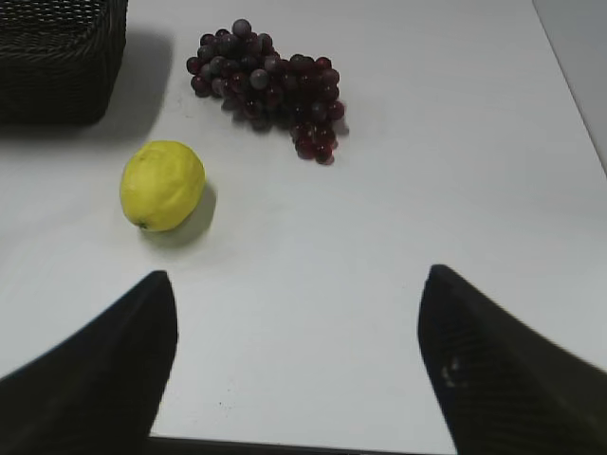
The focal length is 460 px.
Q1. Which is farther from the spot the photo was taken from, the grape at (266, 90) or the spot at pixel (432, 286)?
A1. That would be the grape at (266, 90).

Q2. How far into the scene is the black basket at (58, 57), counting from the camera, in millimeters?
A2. Roughly 406 millimeters.

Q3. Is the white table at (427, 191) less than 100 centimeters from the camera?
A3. Yes

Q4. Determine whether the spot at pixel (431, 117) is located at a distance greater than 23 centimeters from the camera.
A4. Yes

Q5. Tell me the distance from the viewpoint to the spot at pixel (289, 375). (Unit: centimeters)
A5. 34.0 centimeters from the camera.

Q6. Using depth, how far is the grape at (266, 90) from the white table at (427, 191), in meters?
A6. About 0.185 meters apart.

